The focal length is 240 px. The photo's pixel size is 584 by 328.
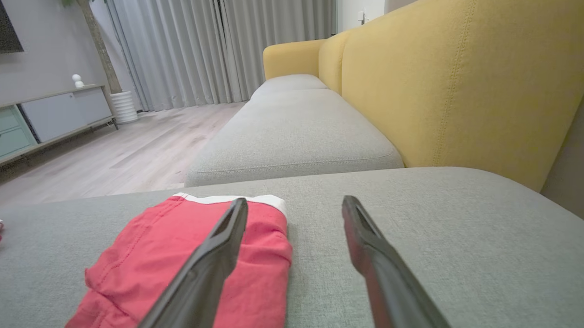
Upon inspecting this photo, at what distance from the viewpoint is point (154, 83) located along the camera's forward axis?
11.311 ft

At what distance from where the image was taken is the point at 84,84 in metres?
2.650

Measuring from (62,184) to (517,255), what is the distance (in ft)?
6.693

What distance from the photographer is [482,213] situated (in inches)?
11.01

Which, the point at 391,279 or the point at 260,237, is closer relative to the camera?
the point at 391,279

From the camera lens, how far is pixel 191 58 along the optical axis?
3350 millimetres

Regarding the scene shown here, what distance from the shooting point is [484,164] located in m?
0.501

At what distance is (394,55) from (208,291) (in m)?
0.770

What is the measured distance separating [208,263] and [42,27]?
3.442 metres

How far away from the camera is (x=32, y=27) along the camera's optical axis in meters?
2.116

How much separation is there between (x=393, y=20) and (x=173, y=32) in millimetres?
3366

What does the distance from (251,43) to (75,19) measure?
195.3 cm

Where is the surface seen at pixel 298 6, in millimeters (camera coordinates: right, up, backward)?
(77, 1959, -3127)

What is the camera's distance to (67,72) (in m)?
2.450

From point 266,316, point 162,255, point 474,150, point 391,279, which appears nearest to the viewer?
point 391,279

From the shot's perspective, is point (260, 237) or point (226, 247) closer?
point (226, 247)

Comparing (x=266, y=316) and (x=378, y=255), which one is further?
(x=266, y=316)

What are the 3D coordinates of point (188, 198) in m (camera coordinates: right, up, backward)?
(-0.125, -0.042, -0.283)

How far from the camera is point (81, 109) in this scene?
2.202 metres

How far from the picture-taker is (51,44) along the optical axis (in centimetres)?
229.9

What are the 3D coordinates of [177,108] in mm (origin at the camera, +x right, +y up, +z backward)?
(-1646, 789, -3498)

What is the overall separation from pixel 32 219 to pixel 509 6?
33.79 inches

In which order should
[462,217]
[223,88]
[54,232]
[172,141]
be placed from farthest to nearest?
[223,88]
[172,141]
[54,232]
[462,217]
